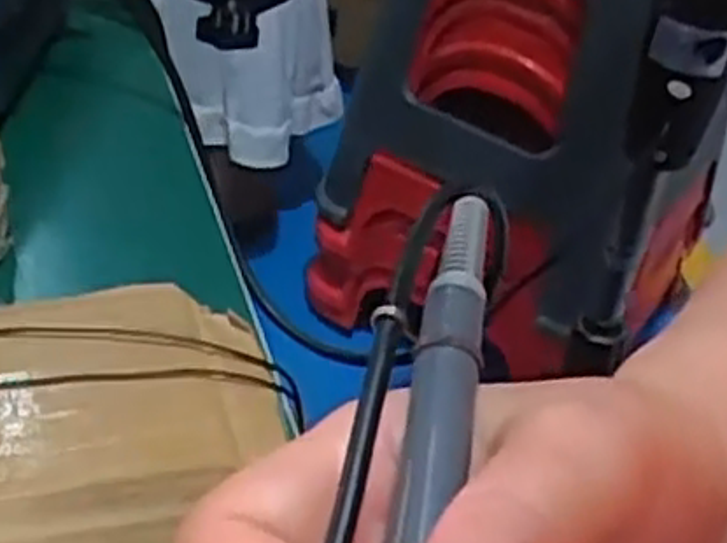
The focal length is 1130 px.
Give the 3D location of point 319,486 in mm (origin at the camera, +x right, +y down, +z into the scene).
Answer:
(-9, 43, 229)

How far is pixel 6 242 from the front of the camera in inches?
15.58

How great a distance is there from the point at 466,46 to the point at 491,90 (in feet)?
0.293

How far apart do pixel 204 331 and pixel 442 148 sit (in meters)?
1.001

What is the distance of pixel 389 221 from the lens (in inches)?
53.62

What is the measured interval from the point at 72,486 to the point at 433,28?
93.0 centimetres

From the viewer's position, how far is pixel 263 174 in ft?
5.112

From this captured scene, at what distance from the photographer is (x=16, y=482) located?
315 millimetres

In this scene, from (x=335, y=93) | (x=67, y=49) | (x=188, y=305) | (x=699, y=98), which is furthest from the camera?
(x=335, y=93)

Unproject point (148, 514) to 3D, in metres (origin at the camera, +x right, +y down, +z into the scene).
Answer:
(-0.060, 0.067, 0.312)

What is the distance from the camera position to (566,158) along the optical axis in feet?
3.966

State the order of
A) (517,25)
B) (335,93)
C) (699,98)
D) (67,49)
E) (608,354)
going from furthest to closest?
(335,93), (517,25), (608,354), (699,98), (67,49)

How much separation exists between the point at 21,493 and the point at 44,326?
6.6 centimetres

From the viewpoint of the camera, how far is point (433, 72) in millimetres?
1228

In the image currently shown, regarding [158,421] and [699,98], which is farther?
[699,98]

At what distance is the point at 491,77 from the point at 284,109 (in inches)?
12.61

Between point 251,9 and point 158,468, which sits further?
point 251,9

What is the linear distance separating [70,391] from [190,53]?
103.9 cm

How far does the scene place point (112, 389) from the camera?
0.345 m

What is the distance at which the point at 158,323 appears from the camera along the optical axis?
367 mm

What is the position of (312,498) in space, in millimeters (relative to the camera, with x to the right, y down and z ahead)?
(-10, 45, 227)

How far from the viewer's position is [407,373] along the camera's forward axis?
9.35 inches

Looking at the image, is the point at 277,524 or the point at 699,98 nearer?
the point at 277,524
